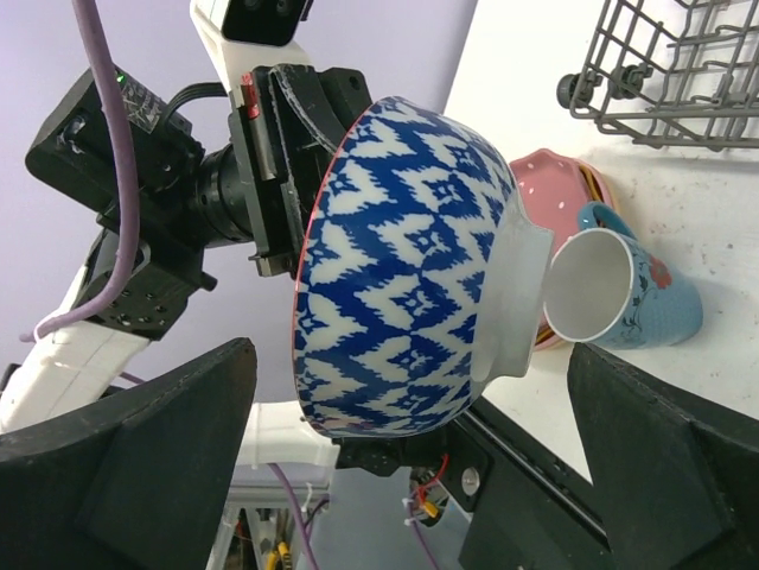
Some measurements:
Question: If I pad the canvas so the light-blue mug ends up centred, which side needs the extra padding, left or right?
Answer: right

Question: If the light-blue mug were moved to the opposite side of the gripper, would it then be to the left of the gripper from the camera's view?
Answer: yes

